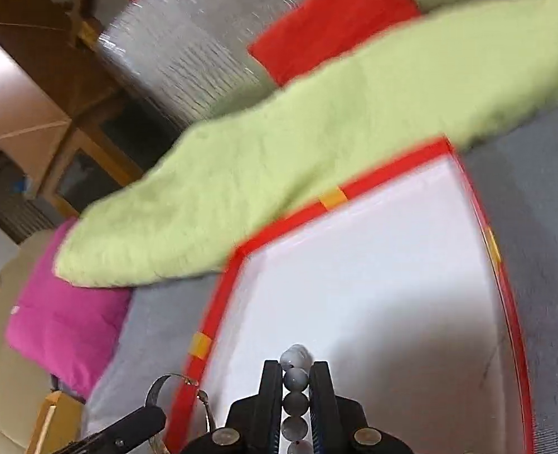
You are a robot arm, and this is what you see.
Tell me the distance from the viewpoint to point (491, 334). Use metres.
0.154 m
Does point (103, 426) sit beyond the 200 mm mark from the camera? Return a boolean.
True
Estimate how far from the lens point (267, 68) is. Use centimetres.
84.5 cm
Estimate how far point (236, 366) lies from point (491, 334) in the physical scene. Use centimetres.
21.6 cm
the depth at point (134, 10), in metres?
0.791 m
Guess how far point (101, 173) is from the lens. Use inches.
38.0 in
